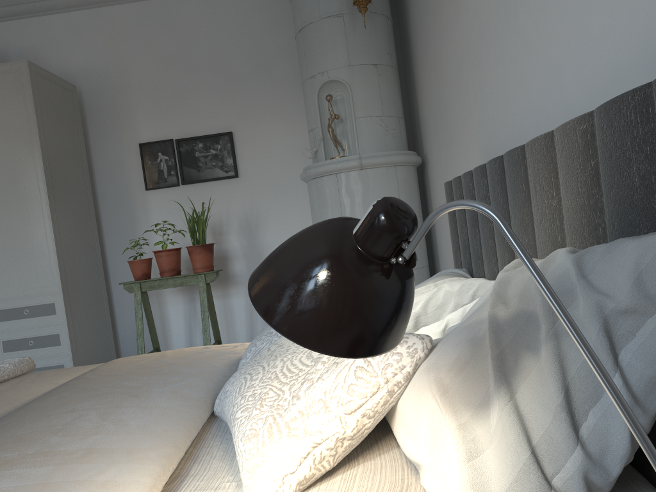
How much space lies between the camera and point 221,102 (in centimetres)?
410

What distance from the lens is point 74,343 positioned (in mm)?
3505

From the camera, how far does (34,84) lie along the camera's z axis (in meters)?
3.43

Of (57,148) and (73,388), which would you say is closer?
(73,388)

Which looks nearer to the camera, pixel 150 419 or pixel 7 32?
pixel 150 419

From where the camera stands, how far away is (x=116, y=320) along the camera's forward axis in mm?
4189

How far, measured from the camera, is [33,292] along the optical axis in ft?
11.3

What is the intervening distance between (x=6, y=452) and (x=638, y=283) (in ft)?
3.45

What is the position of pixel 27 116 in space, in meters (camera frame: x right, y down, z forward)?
(-1.80, -0.83, 3.40)

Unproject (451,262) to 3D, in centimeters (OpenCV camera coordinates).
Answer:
(69, 4, 317)

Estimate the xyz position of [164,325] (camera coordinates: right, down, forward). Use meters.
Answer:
(-1.20, 0.51, 4.18)

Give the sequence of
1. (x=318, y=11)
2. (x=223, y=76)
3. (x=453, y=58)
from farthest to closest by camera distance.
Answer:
1. (x=223, y=76)
2. (x=318, y=11)
3. (x=453, y=58)

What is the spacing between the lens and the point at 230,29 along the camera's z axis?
160 inches

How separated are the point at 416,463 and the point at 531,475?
0.61 ft

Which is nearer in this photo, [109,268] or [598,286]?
[598,286]

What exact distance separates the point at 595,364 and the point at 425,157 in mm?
3376

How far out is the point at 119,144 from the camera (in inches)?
163

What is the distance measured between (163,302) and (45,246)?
977 millimetres

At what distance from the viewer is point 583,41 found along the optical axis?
1.23 m

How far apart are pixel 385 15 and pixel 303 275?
3336 mm

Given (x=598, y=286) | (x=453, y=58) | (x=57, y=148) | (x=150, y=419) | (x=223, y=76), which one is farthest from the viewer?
(x=223, y=76)

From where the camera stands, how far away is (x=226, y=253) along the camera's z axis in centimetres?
414

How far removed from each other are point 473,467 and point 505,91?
145 cm
